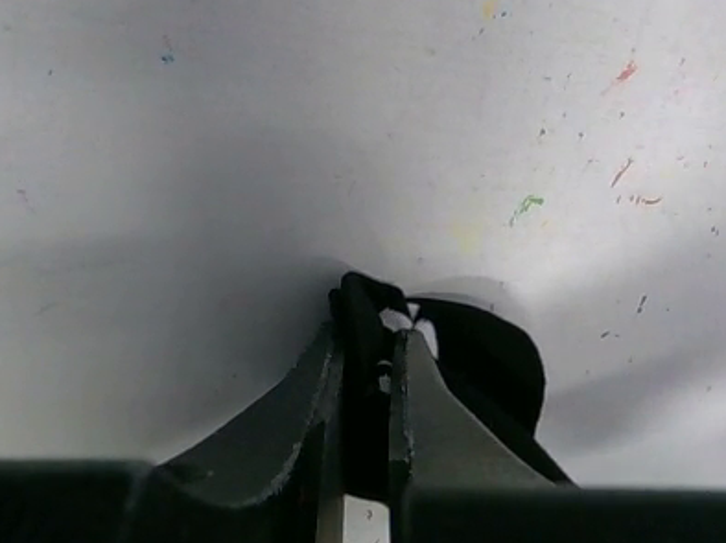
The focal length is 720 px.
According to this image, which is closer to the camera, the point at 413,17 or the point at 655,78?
the point at 413,17

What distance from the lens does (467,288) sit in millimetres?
177

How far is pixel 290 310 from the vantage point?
15.3 centimetres

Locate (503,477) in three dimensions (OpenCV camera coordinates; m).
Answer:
(0.015, 0.022, 0.076)

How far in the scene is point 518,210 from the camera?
0.569ft

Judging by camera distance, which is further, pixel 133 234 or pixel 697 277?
pixel 697 277

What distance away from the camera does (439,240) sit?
0.542 feet

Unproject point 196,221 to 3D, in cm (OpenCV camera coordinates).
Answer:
(-3.0, -0.9, 13.4)

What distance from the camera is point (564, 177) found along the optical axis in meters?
0.176

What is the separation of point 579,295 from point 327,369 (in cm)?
10.8

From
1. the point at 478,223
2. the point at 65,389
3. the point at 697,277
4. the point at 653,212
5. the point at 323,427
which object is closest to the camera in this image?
the point at 323,427

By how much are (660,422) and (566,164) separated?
0.132 metres

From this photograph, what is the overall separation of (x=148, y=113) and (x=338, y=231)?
1.81 inches

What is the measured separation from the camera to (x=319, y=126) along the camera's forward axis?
0.137m

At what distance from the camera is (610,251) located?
0.198 metres

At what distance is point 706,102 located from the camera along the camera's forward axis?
18.9cm

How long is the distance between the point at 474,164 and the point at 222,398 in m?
0.075

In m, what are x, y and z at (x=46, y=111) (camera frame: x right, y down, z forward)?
(-0.049, -0.025, 0.113)

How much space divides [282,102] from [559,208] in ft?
0.269

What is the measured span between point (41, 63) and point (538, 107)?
4.04 inches

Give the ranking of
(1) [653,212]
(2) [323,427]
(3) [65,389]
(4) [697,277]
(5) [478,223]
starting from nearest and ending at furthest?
(2) [323,427] → (3) [65,389] → (5) [478,223] → (1) [653,212] → (4) [697,277]

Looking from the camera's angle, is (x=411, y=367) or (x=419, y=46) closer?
(x=411, y=367)

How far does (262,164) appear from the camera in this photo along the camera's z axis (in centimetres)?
13.5
